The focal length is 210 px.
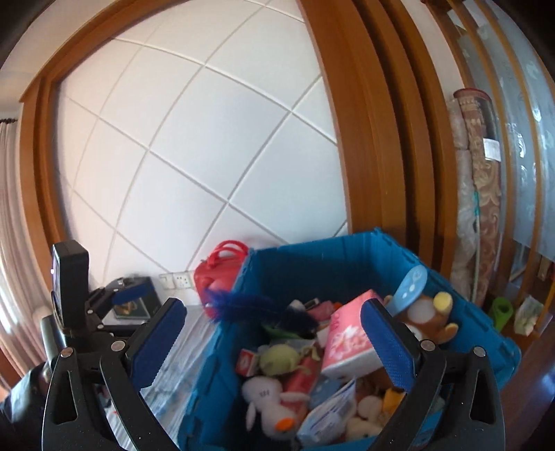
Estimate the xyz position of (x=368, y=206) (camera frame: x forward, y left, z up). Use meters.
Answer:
(0.672, -0.322, 0.102)

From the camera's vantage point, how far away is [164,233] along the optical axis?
0.827 meters

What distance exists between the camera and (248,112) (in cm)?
68.8

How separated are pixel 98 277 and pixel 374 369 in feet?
4.366

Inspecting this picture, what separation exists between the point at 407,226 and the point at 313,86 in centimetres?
61.8

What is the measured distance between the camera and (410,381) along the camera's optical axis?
0.052 metres

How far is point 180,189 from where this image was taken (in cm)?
77.5

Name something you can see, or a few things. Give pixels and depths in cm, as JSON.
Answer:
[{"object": "red toy suitcase", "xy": [222, 267], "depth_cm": 72.2}, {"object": "blue plastic crate", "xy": [347, 257], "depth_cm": 63.1}, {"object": "blue bristle brush", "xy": [250, 307], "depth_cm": 35.1}, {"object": "pink tissue pack", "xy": [350, 342], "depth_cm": 23.4}]

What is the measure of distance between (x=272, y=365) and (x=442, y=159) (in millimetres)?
831

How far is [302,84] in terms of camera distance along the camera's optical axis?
64.8 centimetres

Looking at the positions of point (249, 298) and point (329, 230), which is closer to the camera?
point (249, 298)

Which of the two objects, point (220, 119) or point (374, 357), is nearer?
point (374, 357)

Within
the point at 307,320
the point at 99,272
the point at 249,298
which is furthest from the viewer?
the point at 99,272

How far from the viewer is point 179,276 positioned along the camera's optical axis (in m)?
0.876

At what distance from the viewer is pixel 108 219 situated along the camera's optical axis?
2.654ft

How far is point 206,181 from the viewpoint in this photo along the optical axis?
766 mm

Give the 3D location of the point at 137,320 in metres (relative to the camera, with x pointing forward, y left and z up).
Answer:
(0.818, 0.650, -0.402)

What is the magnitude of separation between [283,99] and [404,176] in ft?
1.670
